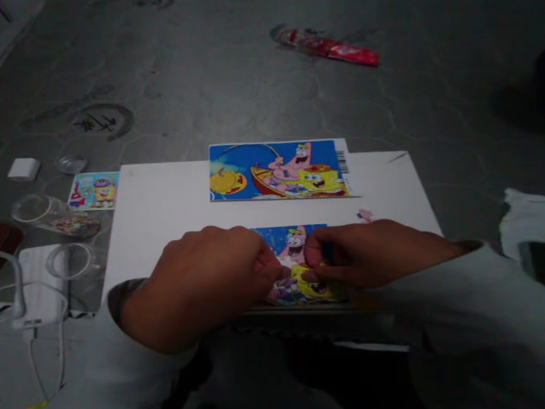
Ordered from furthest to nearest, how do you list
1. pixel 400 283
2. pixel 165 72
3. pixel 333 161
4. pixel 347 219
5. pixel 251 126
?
1. pixel 165 72
2. pixel 251 126
3. pixel 333 161
4. pixel 347 219
5. pixel 400 283

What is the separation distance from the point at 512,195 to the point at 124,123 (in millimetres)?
690

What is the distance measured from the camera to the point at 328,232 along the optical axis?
22.2cm

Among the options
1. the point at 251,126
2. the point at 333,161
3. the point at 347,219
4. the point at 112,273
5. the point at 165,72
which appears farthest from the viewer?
the point at 165,72

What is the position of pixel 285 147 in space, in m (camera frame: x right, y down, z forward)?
(0.014, -0.092, 0.317)

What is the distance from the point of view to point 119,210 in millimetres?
246

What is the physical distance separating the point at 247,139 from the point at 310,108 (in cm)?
15.8

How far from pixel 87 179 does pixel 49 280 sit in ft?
0.765

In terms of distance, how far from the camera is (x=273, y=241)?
26.2 centimetres

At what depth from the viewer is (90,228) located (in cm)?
33.0

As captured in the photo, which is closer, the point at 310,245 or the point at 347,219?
the point at 310,245

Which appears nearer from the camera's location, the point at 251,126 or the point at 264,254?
the point at 264,254

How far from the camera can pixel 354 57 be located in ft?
2.015

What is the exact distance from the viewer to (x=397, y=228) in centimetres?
20.7

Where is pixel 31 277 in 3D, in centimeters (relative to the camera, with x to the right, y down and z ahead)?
(-34.4, 13.8, 27.5)

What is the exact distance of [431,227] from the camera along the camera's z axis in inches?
11.76

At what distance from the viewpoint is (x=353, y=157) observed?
32.2cm

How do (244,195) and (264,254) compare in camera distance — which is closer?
(264,254)

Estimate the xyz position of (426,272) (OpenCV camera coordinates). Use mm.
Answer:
(82, 50, 158)

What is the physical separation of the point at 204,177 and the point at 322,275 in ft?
0.602

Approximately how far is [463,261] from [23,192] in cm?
58.5

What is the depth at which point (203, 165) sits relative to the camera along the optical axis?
11.45 inches

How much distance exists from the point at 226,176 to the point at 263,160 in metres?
0.053
